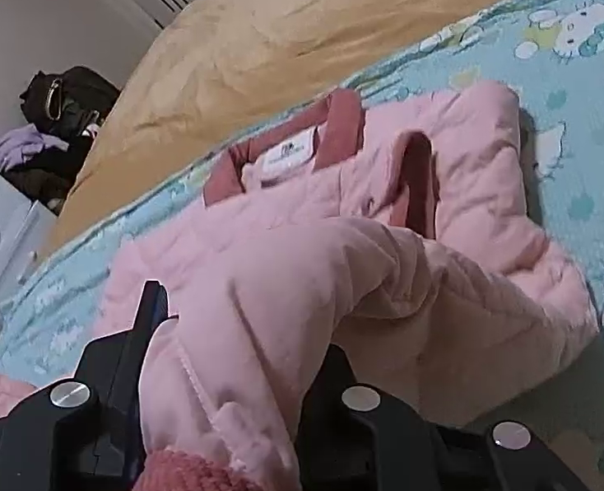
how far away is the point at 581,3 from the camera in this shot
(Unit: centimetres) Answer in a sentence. The camera sees the point at 581,3 at a depth of 43.6 cm.
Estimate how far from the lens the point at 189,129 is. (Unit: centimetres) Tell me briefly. The depth of the point at 189,129 is 92.8 cm.
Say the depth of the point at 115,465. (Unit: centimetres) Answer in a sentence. Measured from the camera, the point at 115,465 is 6.9 cm away.
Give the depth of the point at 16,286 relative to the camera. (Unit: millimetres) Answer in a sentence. The distance between the lens and the point at 16,286 is 1639 mm.
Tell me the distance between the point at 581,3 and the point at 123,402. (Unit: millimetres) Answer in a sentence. In the real scene, the point at 581,3 and the point at 123,402 are separated by 561 mm, point to point.
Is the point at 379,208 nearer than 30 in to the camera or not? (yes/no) yes
